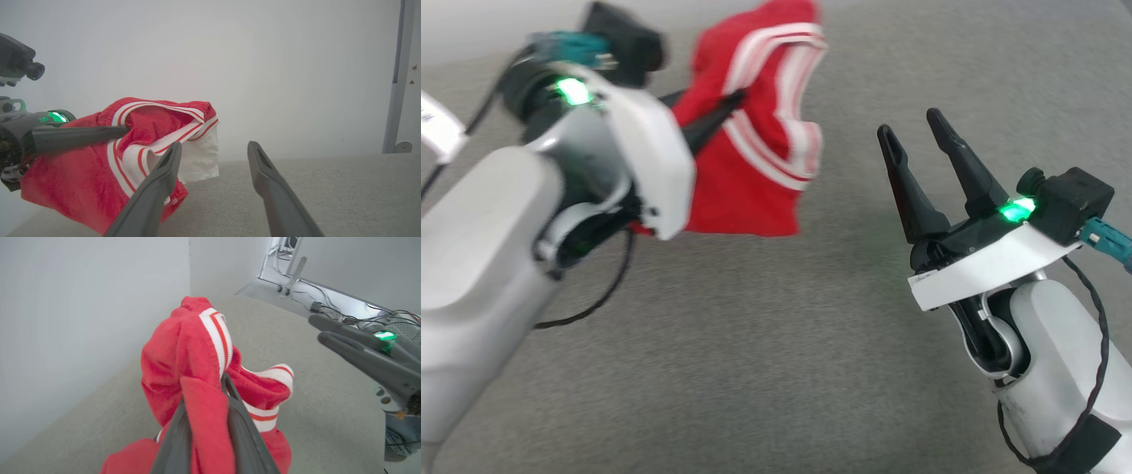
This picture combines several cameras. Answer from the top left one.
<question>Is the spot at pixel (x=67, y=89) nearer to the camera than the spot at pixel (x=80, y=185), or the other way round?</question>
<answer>The spot at pixel (x=80, y=185).</answer>
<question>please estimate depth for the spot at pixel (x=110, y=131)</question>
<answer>0.160m.</answer>
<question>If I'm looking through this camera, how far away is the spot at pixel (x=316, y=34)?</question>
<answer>0.390m.</answer>
